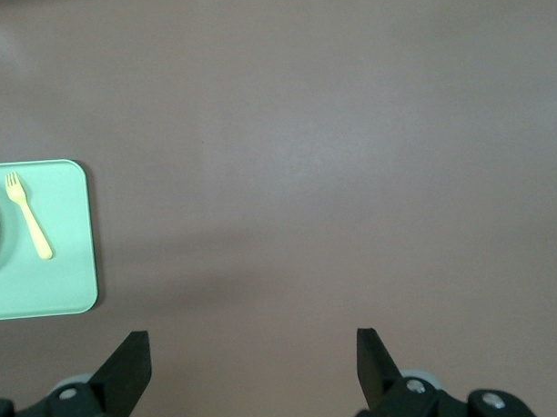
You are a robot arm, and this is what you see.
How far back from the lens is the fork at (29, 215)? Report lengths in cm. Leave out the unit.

59.2

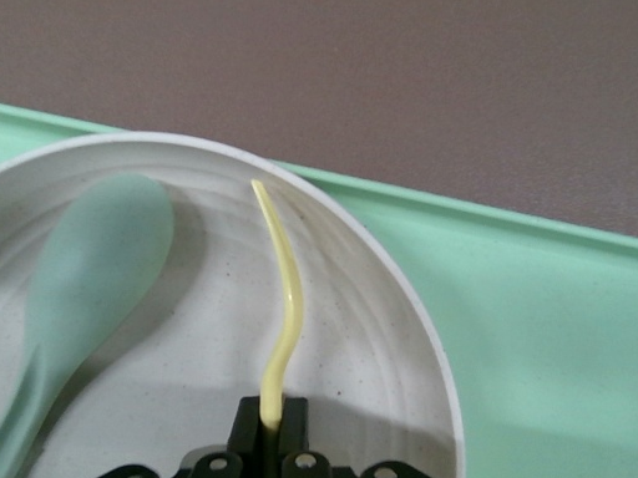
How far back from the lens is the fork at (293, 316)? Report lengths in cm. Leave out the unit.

15.8

